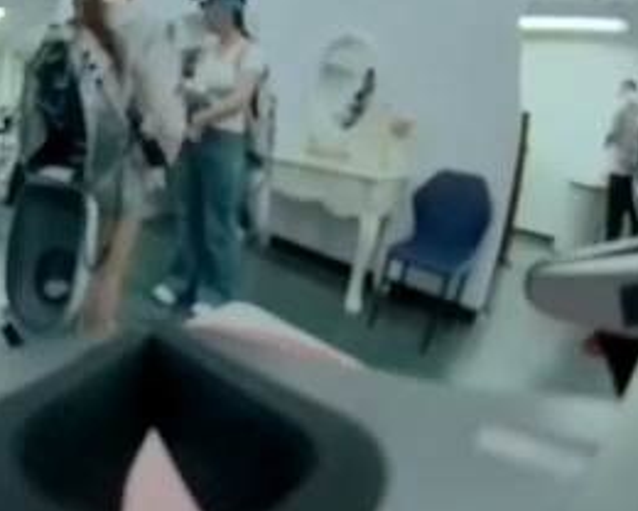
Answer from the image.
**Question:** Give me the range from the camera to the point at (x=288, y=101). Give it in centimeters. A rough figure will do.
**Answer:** 261 centimeters

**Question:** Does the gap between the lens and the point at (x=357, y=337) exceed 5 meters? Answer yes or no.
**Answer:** no

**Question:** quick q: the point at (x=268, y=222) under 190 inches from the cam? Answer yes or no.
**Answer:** yes

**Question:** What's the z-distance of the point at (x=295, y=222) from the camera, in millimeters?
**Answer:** 2846 millimeters

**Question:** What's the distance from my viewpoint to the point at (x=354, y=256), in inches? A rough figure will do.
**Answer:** 106 inches

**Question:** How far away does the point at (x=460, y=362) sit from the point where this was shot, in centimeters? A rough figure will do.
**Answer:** 194 centimeters

